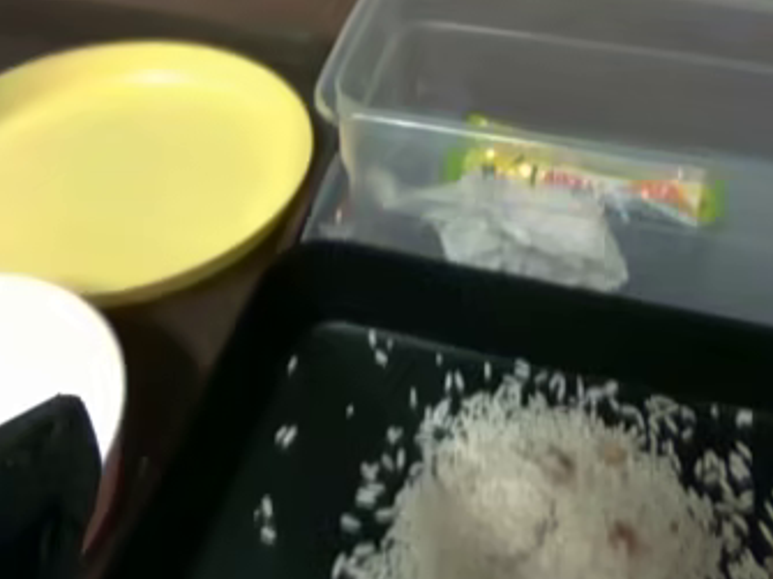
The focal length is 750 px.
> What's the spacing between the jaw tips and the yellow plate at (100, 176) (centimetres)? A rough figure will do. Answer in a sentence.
The gap between the jaw tips and the yellow plate at (100, 176) is about 32 cm.
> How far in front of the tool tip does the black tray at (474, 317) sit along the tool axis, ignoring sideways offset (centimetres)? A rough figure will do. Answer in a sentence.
The fingertips would draw level with the black tray at (474, 317) after a forward move of 18 cm.
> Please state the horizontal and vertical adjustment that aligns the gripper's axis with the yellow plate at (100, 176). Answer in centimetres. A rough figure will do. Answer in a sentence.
Move the gripper 17 cm to the left and 8 cm down.
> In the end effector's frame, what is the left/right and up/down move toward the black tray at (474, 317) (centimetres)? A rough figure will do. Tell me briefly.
Go 1 cm to the right and 10 cm down.
